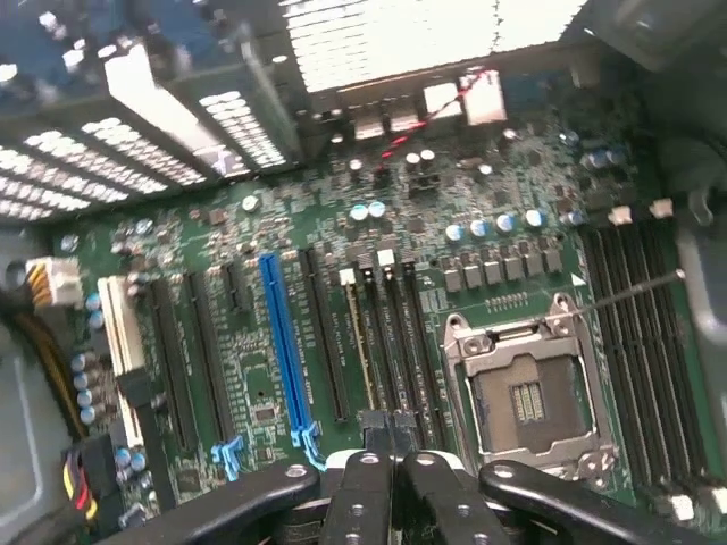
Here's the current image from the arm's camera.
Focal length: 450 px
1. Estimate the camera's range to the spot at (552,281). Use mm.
Looks like 231 mm.
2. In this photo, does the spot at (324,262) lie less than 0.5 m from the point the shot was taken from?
Yes.
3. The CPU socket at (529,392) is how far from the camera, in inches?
It's about 9.0 in away.
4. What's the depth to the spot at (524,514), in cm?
9.5 cm from the camera.
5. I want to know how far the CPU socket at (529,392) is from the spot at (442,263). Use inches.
3.1 in
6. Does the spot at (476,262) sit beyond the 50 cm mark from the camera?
No.
